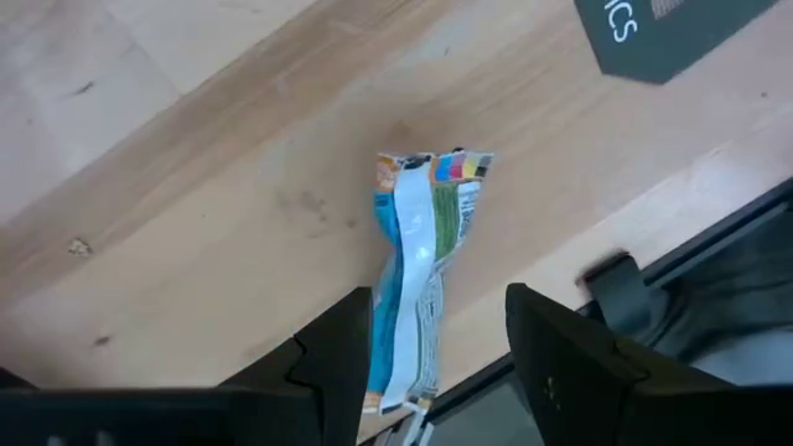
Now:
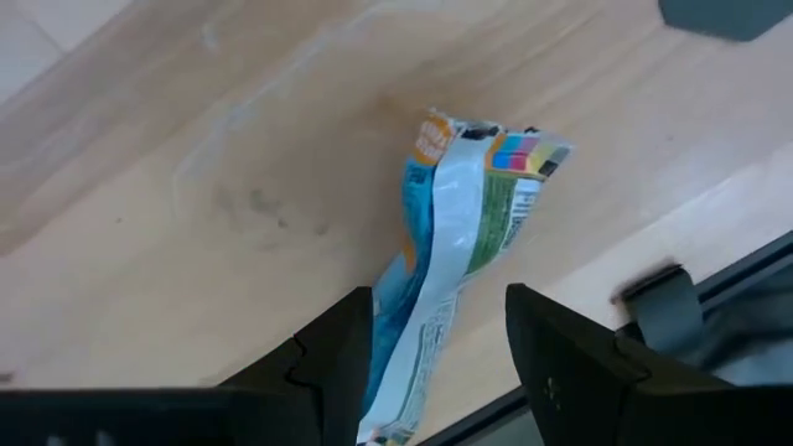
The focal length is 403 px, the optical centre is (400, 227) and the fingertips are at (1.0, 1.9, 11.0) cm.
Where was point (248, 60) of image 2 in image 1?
[307, 99]
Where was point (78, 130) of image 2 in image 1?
[181, 151]
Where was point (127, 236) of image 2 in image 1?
[208, 228]
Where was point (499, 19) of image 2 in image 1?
[484, 68]
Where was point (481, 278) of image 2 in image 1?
[453, 261]
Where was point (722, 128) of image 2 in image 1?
[651, 146]
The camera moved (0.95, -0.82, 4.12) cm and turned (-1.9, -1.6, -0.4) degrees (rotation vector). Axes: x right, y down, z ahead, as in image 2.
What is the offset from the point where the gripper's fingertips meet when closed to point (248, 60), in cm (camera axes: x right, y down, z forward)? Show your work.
Same point in image 1: (307, 99)
Lens distortion: small
With the camera's turn undone = (307, 99) rotated by (1.9, 1.6, 0.4) degrees = (319, 84)
Disparity in x = 319 − 248 = 71 px
Pixels from centre = 319 − 400 = -81 px
Depth = (focal length × move right − pixels from centre × move ahead) ÷ disparity = (403 × 0.95 − (-81) × 4.12) ÷ 71 = (382.85 − (-333.72)) ÷ 71 = 716.57 ÷ 71 = 10.1 cm
Right of the camera = (x − centre x) × depth ÷ focal length = (248 − 400) × 10.1 ÷ 403 = -3.8 cm
Down from the camera = (y − centre y) × depth ÷ focal length = (60 − 227) × 10.1 ÷ 403 = -4.2 cm
From the fingertips = (right, down, depth) − fingertips = (-3.8, -4.2, 10.1) − (1.0, 1.9, 11.0) = (-4.8, -6.1, -0.9) cm
Between the fingers? no
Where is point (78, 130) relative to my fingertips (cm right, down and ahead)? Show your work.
Same point in image 1: (181, 151)
Lens distortion: small
With the camera's turn undone = (181, 151) rotated by (1.9, 1.6, 0.4) degrees = (195, 137)
Disparity in x = 195 − 78 = 117 px
Pixels from centre = 195 − 400 = -205 px
Depth = (focal length × move right − pixels from centre × move ahead) ÷ disparity = (403 × 0.95 − (-205) × 4.12) ÷ 117 = (382.85 − (-844.6)) ÷ 117 = 1227.45 ÷ 117 = 10.5 cm
Right of the camera = (x − centre x) × depth ÷ focal length = (78 − 400) × 10.5 ÷ 403 = -8.4 cm
Down from the camera = (y − centre y) × depth ÷ focal length = (130 − 227) × 10.5 ÷ 403 = -2.5 cm
From the fingertips = (right, down, depth) − fingertips = (-8.4, -2.5, 10.5) − (1.0, 1.9, 11.0) = (-9.4, -4.4, -0.5) cm
Between the fingers? no
